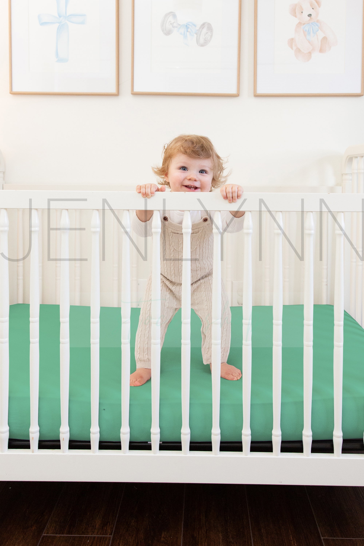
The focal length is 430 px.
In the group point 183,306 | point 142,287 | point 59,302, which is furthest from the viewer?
point 59,302

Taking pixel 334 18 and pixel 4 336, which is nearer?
pixel 4 336

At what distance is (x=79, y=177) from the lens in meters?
1.72

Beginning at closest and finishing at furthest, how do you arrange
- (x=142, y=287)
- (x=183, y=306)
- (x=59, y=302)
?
(x=183, y=306), (x=142, y=287), (x=59, y=302)

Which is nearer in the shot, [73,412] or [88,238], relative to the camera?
[73,412]

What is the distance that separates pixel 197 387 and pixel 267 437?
18 cm

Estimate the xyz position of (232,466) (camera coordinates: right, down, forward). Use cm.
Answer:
(10, 40, 90)

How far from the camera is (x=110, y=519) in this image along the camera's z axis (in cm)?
101

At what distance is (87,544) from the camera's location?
0.92 metres

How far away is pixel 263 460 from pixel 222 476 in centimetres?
9

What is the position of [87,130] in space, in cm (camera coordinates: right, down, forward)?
(-37, -56, 171)

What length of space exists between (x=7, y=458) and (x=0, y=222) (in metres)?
0.49

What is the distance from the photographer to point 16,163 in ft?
5.70

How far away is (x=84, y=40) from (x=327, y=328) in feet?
4.50

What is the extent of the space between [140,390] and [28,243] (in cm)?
96

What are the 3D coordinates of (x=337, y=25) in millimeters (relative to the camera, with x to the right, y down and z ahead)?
(584, -929, 1625)

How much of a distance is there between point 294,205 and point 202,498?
760mm

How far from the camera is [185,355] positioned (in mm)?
871

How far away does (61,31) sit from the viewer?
5.42ft

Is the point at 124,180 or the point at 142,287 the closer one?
the point at 142,287

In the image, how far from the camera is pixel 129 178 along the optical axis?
5.61 feet

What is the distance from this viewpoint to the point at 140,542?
932 mm

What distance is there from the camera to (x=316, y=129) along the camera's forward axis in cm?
169
